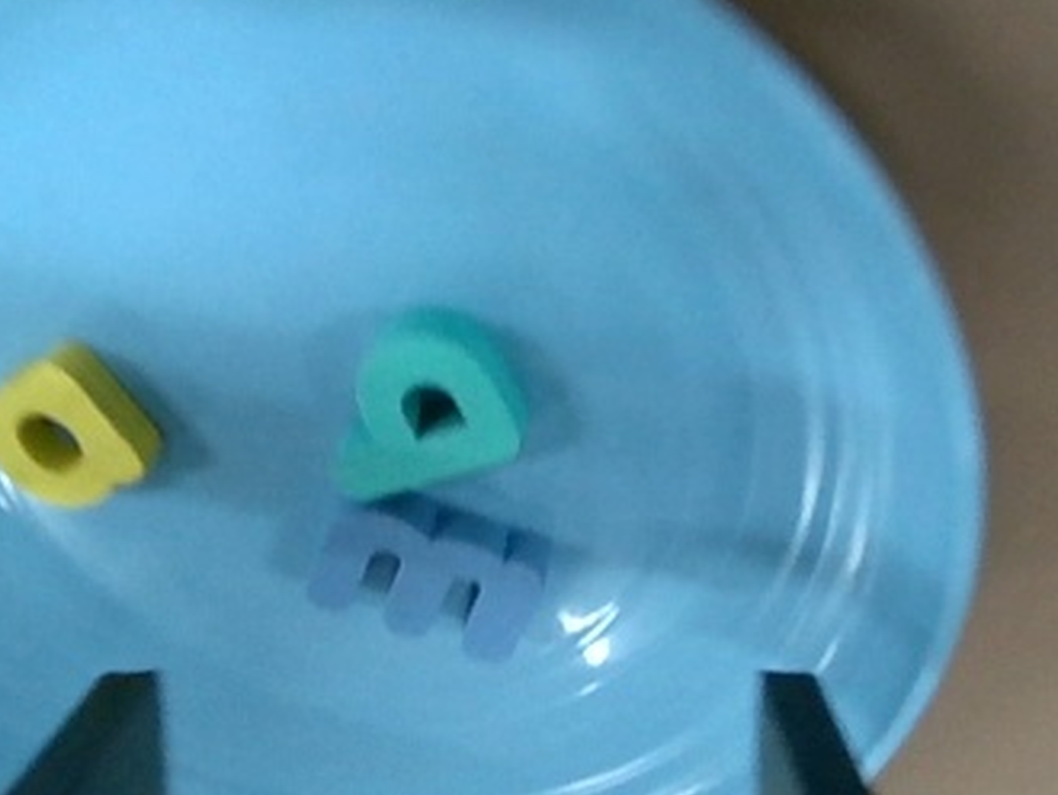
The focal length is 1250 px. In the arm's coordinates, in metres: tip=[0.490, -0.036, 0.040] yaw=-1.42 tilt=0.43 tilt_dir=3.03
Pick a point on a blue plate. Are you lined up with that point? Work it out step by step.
Blue plate: at (197, 91)
Spot straight below the gripper: (499, 532)
Error right in the picture: about -0.040 m
Error up in the picture: about 0.072 m
Picture right, in the arm's axes = (cos(yaw), sin(yaw)) = (cos(-1.42), sin(-1.42)) = (0.150, -0.989)
Picture up, in the arm's axes = (-sin(yaw), cos(yaw)) = (0.989, 0.150)
Move = error right * picture right + error up * picture up = -0.040 * (0.150, -0.989) + 0.072 * (0.989, 0.150) = (0.065, 0.050) m
Goal = tip + move = (0.490, -0.036) + (0.065, 0.050) = (0.555, 0.014) m
Length of the move = sqrt(0.065^2 + 0.050^2) = 0.082 m
Lined up (within 0.02 m)? 0.082 >= 0.02, so no
